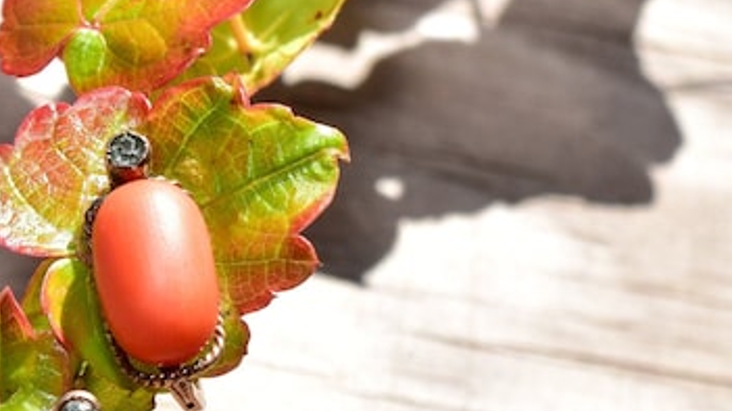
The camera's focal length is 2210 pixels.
At its longest, the earring at (155, 276) measures roughly 2.2 centimeters.
The earring at (155, 276) has a width of 0.9 centimeters.
As far as I can tell, the earring at (155, 276) is 16.8 centimeters from the camera.
